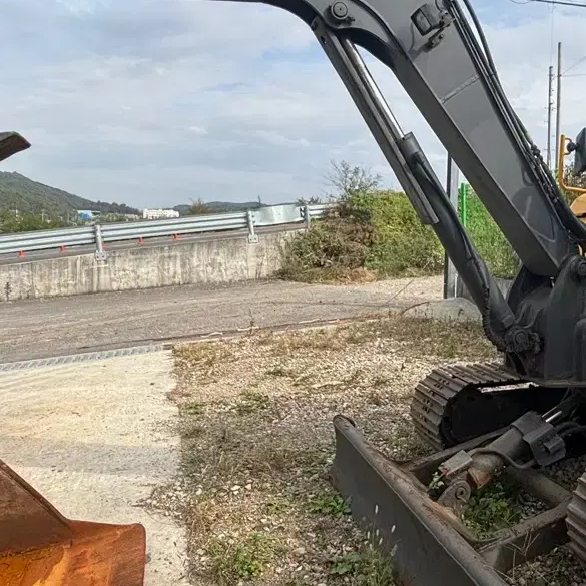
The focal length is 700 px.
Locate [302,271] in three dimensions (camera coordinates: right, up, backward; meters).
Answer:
(0.25, 0.51, -16.57)

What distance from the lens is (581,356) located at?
342cm

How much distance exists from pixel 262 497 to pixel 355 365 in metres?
3.42

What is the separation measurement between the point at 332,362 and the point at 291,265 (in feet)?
30.6

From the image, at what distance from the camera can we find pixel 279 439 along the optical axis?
17.3ft

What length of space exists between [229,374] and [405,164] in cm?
454

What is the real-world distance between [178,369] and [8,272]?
9403 mm

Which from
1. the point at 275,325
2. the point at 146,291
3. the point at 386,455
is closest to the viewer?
the point at 386,455

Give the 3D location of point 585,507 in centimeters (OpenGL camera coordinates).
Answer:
(119, -87, -277)

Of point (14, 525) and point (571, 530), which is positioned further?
point (14, 525)

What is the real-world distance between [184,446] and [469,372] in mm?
2225

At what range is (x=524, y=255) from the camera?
361 centimetres

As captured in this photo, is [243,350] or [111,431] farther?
[243,350]

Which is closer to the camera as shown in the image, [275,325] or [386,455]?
[386,455]

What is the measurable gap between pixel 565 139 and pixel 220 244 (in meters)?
13.0

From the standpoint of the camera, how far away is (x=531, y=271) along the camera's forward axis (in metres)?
3.73

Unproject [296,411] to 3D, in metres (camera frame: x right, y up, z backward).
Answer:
(0.04, -0.99, -5.99)

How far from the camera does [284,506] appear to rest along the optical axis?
13.4ft

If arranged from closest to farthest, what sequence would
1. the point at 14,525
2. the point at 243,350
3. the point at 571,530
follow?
the point at 571,530 → the point at 14,525 → the point at 243,350

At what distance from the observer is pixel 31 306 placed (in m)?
15.2

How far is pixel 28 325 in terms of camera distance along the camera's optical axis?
1259cm

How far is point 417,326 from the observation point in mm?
9359

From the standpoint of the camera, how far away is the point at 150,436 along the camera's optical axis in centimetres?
569
